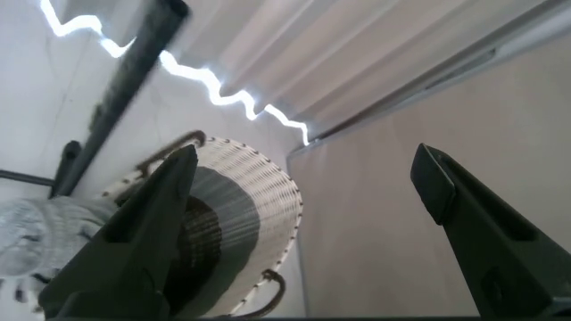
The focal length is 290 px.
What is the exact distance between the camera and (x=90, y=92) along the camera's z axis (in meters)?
0.902

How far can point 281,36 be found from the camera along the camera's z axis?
102.7 cm

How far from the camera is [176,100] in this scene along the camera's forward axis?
1.112 metres

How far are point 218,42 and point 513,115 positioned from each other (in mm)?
1025

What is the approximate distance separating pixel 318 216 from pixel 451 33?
0.892 metres

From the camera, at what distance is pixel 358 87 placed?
4.347 ft

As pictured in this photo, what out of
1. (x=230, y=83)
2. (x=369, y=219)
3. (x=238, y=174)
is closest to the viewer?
(x=238, y=174)

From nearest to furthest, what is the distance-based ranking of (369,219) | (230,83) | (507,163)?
1. (507,163)
2. (369,219)
3. (230,83)

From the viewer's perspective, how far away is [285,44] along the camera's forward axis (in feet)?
3.529

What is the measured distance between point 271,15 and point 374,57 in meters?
0.458

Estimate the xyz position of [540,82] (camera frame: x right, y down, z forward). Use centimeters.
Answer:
(77.3, -23.4, 84.7)

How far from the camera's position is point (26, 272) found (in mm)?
327

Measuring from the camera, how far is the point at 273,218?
75.8 cm

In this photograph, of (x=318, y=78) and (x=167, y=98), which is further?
(x=318, y=78)

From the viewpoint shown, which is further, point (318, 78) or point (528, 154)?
point (318, 78)

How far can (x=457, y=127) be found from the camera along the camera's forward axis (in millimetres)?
964

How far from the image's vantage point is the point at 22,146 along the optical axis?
732 millimetres

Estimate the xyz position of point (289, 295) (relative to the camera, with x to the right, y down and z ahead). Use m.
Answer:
(0.029, 0.540, 1.147)

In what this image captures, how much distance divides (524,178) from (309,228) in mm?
763

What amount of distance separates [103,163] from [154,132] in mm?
206

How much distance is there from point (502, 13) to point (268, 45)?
2.809 feet

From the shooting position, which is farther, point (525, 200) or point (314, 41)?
point (314, 41)

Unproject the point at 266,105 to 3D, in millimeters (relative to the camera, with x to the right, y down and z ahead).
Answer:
(-74, -255, 1340)
